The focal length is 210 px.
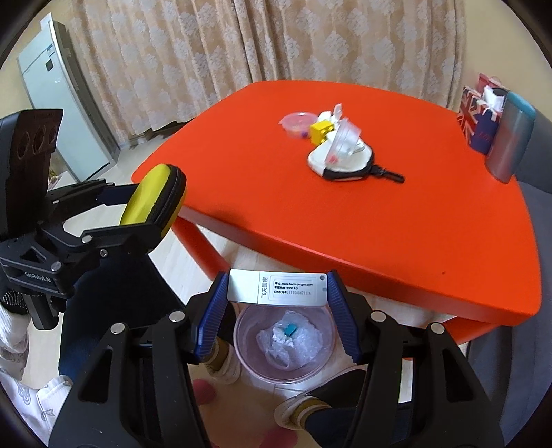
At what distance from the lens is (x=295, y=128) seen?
305 millimetres

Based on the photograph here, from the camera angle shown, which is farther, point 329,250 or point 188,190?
point 188,190

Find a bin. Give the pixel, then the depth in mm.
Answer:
(287, 362), 448 mm

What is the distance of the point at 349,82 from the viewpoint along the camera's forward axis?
0.98 metres

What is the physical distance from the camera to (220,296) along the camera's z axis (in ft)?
0.33

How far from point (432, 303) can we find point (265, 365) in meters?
0.43

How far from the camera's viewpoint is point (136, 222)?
4.78 inches

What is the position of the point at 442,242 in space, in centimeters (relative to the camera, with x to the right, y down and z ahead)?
(17.7, 2.0, 17.4)

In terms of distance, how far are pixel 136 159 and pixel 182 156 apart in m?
1.60

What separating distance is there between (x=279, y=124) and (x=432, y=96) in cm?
125.4

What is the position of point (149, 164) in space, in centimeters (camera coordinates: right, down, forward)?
(-25.5, -11.9, 36.3)

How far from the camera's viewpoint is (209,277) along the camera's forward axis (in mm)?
692

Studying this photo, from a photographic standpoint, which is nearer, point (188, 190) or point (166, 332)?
point (166, 332)

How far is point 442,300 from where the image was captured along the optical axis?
0.15 m

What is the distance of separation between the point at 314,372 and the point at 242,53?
139.6cm

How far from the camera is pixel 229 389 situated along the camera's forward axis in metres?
0.47

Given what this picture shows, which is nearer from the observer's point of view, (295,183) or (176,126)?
(295,183)

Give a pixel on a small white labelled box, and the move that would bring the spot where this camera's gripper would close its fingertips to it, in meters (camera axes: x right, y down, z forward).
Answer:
(276, 288), offset (-0.001, -0.001, -0.015)

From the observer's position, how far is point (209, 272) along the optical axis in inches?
25.94
